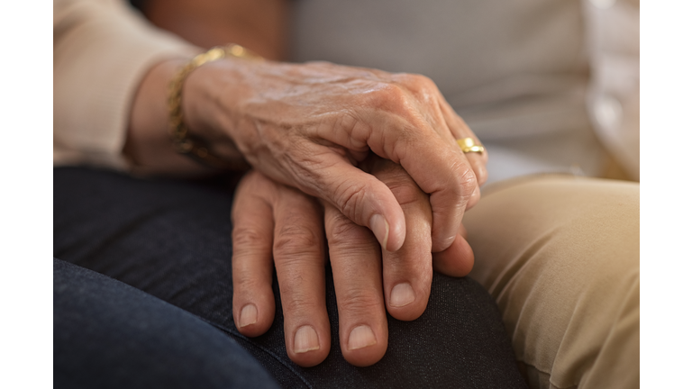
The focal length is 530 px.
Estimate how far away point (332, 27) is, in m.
0.32
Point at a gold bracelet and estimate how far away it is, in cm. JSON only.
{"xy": [177, 107], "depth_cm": 24.8}
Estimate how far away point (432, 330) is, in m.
0.16
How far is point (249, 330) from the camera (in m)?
0.17
